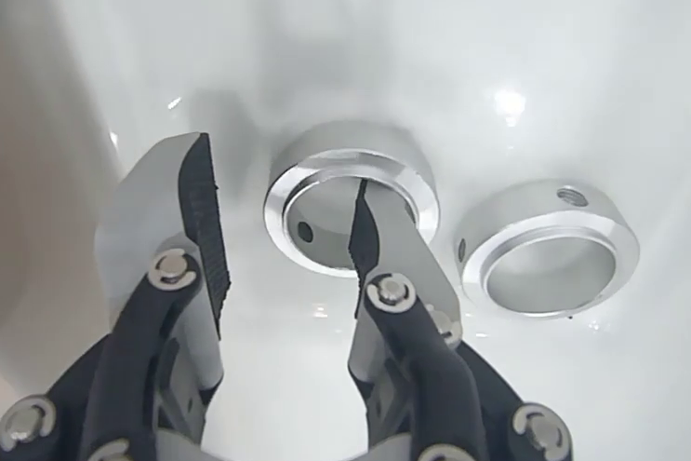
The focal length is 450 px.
Input: How broad is the silver flanged metal bushing at (543, 247)?
1) 5 centimeters
2) 11 centimeters
3) 7 centimeters
Output: 1
Input: The silver flanged metal bushing at (543, 247) — depth?
1) 7 centimeters
2) 14 centimeters
Output: 2
